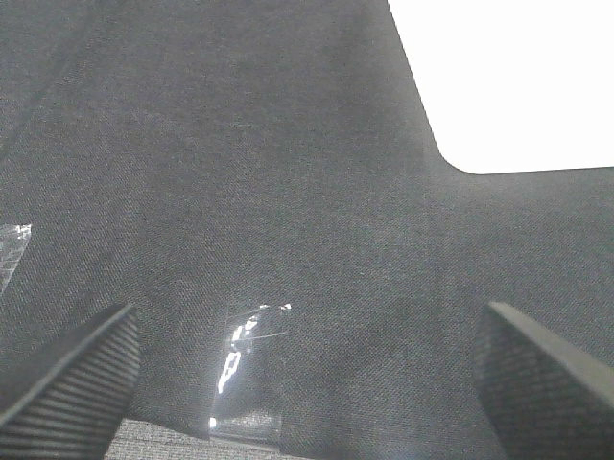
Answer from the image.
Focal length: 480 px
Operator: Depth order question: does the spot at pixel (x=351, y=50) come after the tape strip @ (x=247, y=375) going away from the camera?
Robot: yep
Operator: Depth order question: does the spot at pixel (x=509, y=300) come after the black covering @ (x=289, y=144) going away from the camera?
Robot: nope
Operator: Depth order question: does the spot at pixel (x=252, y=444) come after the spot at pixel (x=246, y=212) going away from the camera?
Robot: nope
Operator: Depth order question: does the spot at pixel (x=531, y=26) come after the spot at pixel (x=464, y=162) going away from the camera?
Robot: yep
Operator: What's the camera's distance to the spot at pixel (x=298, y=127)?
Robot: roughly 0.446 m
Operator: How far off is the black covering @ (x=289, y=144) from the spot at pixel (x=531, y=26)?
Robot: roughly 0.323 m
